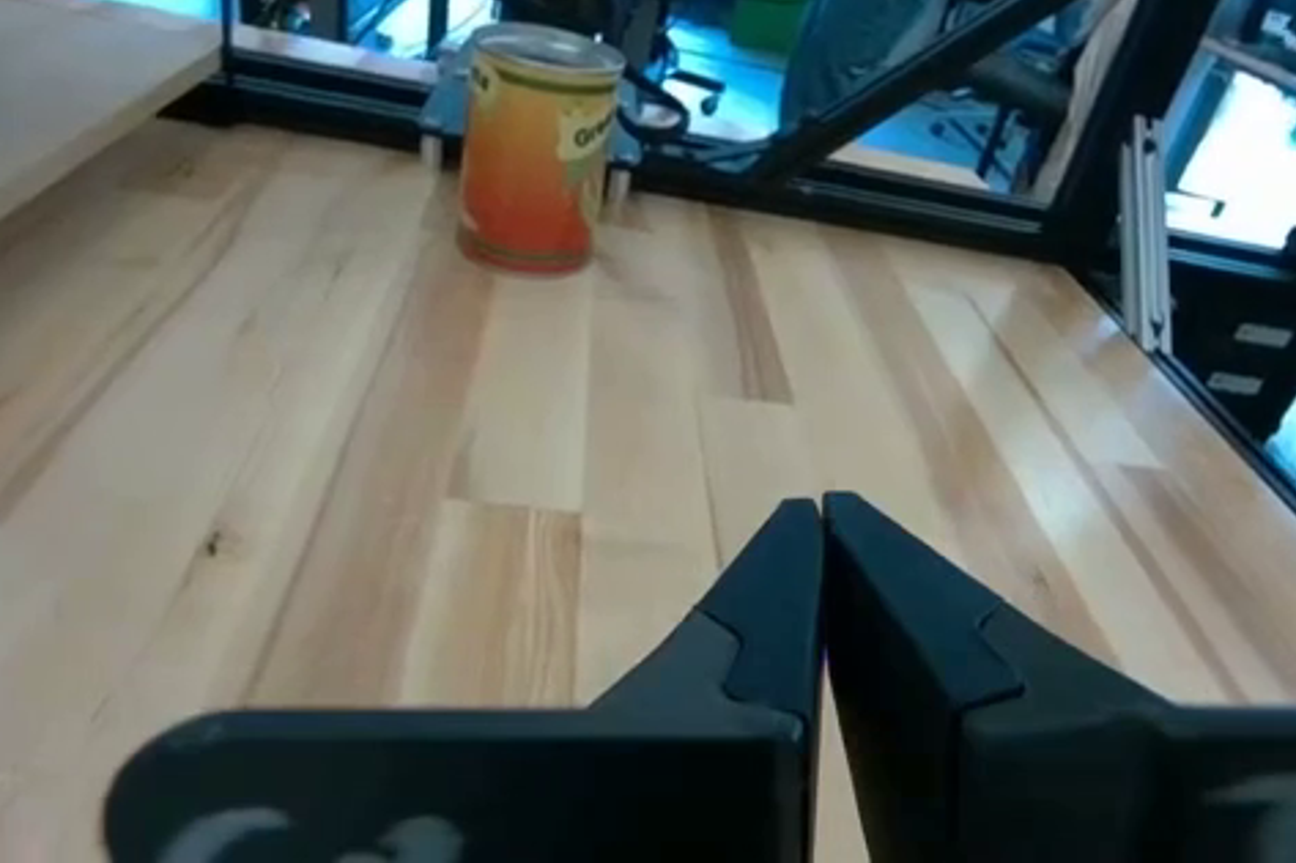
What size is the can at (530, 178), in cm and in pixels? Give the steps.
Physical size ≈ 11.0 cm
Opposite edges: (517, 271), (551, 29)
Size in the image = √((551 - 517)² + (271 - 29)²) = 244 px
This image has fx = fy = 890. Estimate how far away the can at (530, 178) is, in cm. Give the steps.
Distance = focal length · physical size / size in the image = 890 · 11.0 / 244 = 40.1 cm
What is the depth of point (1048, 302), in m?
0.544
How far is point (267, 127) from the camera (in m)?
0.494
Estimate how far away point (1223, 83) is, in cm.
375.4
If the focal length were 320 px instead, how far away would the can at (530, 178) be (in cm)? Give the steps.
Distance = focal length · physical size / size in the image = 320 · 11.0 / 244 = 14.4 cm
